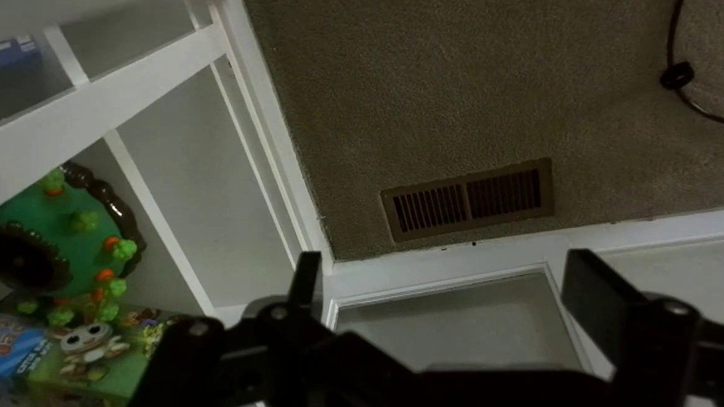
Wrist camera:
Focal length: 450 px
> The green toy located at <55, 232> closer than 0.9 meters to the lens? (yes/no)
yes
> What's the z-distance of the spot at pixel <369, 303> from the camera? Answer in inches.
33 inches.
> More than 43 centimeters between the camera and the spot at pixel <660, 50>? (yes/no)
yes
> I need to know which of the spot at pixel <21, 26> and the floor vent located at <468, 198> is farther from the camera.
The floor vent located at <468, 198>, by depth.
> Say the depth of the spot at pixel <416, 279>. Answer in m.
0.82 meters.
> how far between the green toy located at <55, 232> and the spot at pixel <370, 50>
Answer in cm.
They're about 54 centimeters apart.
